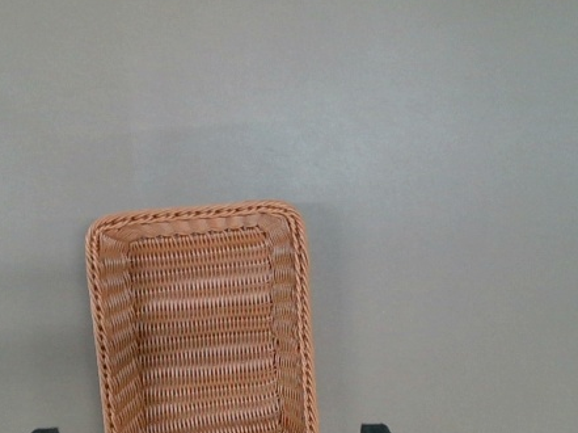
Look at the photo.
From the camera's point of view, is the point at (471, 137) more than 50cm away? Yes.
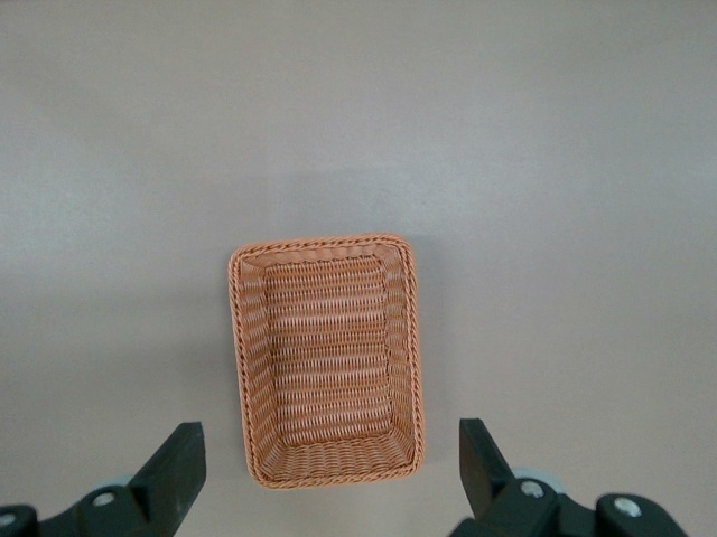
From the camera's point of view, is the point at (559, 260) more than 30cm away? Yes.
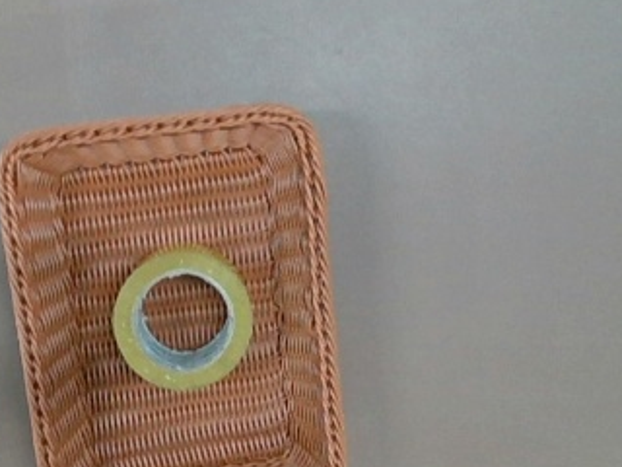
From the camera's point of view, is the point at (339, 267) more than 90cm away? No.
